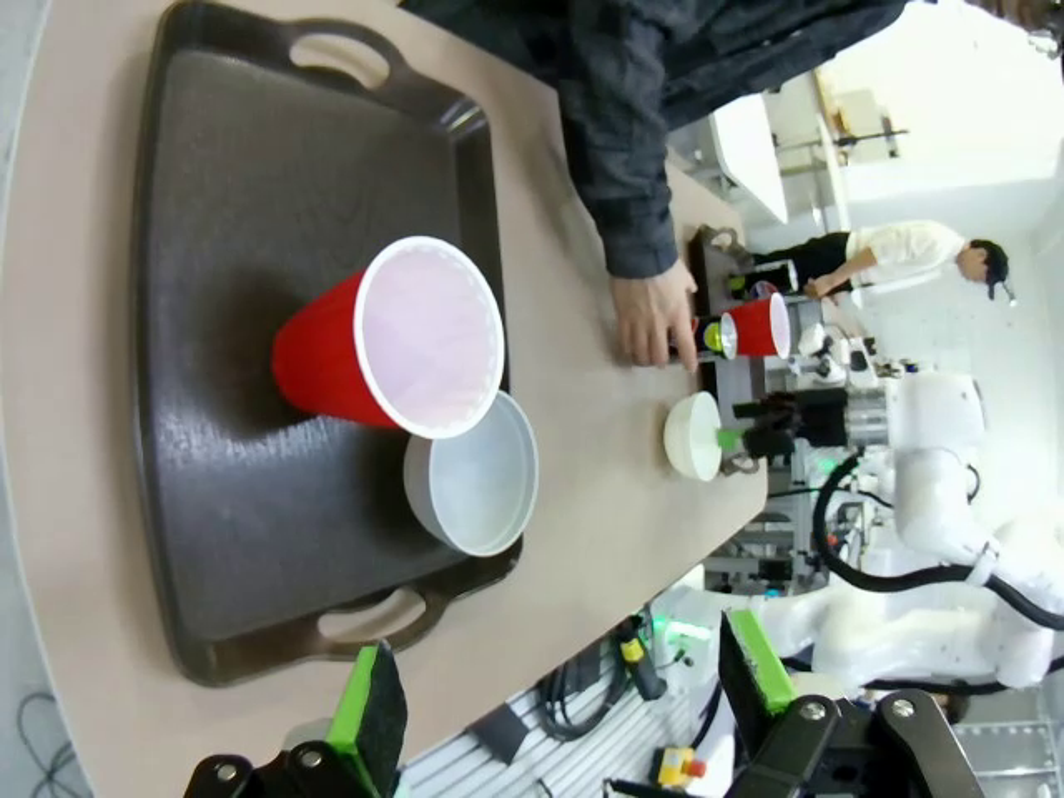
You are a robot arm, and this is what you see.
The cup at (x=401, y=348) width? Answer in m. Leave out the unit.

0.12

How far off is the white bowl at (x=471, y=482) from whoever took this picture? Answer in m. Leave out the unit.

0.44

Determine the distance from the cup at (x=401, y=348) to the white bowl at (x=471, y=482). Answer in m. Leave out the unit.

0.14

